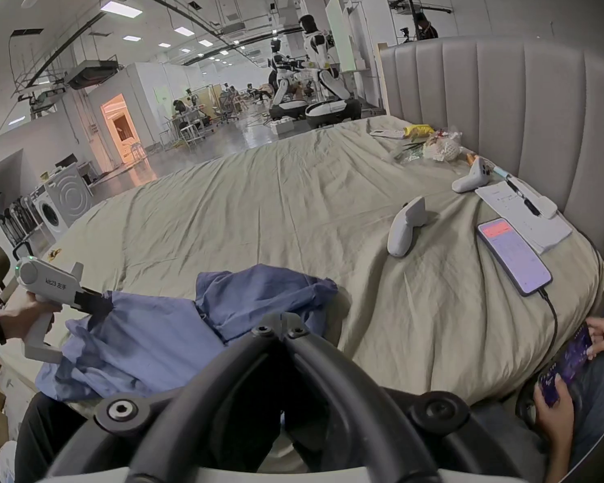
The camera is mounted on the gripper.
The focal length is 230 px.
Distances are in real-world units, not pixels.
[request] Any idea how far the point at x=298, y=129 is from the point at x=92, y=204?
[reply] Roughly 315.1 centimeters in a straight line.
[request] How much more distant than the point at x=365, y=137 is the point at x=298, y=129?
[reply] The gap is 249.2 centimeters.
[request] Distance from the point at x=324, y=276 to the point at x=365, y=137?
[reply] They're about 65.8 centimeters apart.
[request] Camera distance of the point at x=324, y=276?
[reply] Its depth is about 36.2 centimeters.
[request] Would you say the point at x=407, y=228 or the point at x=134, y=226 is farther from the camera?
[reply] I'd go with the point at x=134, y=226.
